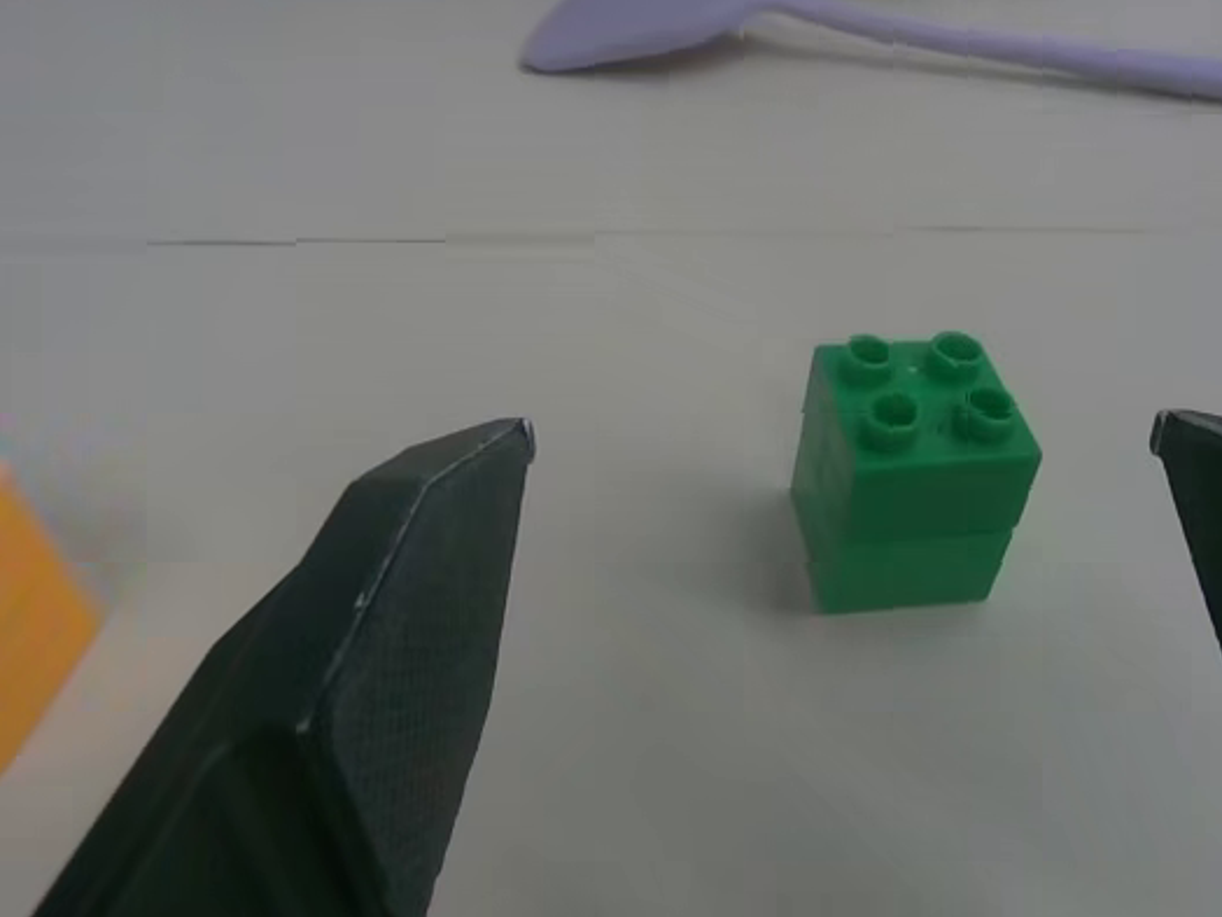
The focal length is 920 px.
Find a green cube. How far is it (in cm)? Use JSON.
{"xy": [915, 474], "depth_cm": 13.8}
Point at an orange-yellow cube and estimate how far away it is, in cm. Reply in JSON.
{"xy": [33, 614], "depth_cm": 13.0}
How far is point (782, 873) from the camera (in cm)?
11.5
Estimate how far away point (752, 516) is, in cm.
17.0
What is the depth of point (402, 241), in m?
0.228
